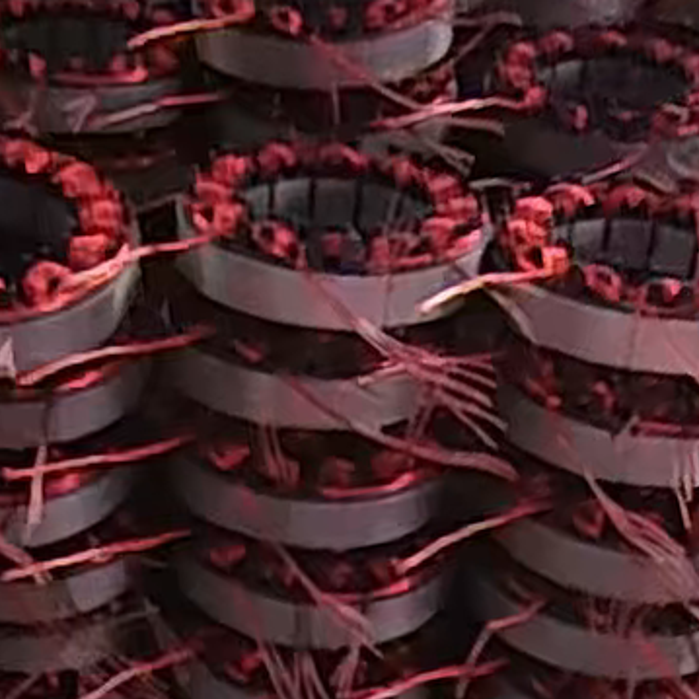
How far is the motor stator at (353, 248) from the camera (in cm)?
40.1
